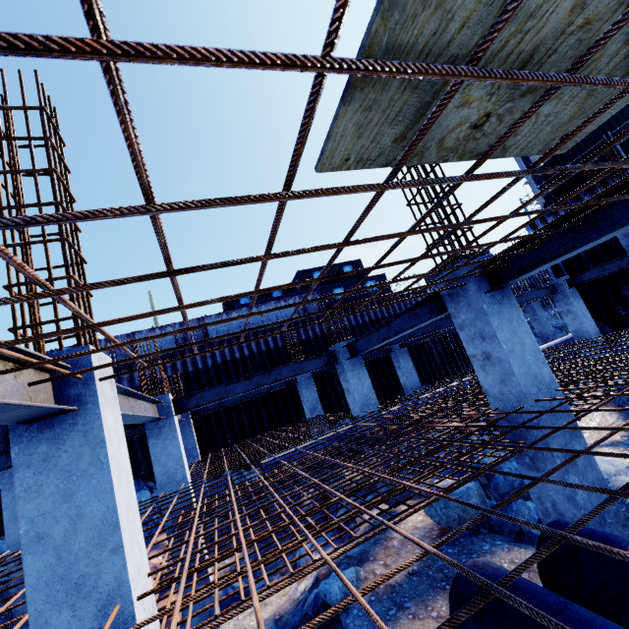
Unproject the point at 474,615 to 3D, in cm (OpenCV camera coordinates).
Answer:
(121, 228, 238)

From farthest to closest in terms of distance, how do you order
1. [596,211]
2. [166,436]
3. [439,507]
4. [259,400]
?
[259,400] > [166,436] > [439,507] > [596,211]

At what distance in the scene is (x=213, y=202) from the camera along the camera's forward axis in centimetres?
102

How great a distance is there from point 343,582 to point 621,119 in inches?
735

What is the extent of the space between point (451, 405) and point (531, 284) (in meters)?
33.3

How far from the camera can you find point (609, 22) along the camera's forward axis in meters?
1.09

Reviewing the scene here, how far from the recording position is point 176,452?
6.95m

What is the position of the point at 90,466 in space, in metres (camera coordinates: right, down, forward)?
(-1.76, 1.20, 2.48)

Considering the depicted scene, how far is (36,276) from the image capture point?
1.16 metres

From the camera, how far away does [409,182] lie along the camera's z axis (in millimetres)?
1310

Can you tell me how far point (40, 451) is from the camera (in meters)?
2.42

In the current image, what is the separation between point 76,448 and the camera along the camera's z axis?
2490 mm

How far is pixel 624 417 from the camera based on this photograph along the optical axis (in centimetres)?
904

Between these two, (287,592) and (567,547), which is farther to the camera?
(287,592)

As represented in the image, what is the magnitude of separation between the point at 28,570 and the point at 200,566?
115cm

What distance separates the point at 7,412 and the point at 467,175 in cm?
284

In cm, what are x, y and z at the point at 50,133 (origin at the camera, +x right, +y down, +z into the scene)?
(-290, -199, 345)

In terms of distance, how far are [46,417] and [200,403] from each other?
5454mm

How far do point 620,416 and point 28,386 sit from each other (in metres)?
13.3

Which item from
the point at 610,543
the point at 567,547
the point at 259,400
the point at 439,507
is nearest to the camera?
the point at 610,543

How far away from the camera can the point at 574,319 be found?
1229 centimetres

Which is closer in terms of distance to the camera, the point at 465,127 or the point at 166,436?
the point at 465,127
